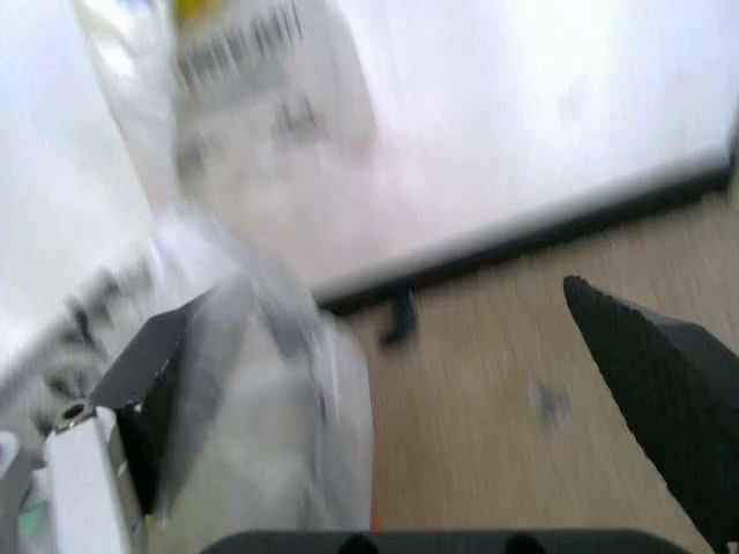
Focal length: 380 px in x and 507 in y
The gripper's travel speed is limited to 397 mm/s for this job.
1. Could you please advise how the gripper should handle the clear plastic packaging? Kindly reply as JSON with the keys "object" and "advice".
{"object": "clear plastic packaging", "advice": "Grip it gently but securely and move slowly, since thin plastic can crumple, slip or tear."}
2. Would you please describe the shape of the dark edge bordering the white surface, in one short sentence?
It is a long, narrow, straight strip.
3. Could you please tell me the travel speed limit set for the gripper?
397 mm/s
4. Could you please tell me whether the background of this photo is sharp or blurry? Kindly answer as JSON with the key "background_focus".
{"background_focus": "blurry"}
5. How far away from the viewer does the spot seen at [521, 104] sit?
approximately 39 centimetres
